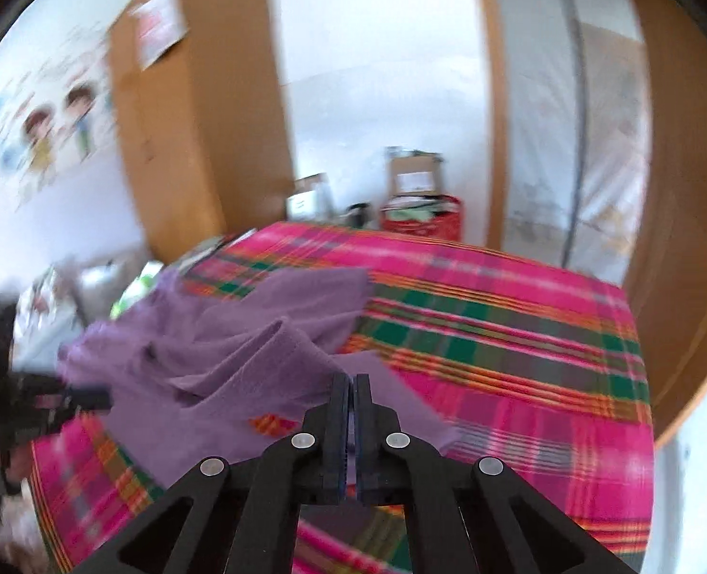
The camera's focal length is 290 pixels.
Q: Measure the point at (248, 151) to the point at (173, 448), straight line.
A: 0.601 metres
B: 1.233 metres
A: B
Q: How far is the point at (400, 529) from me, looking through this camera?
A: 0.431 metres
B: 0.148 metres
C: 0.253 metres
A: B
Q: Is the separation between the point at (173, 448) and the camera under 0.1 metres?
A: Yes
B: No
A: B
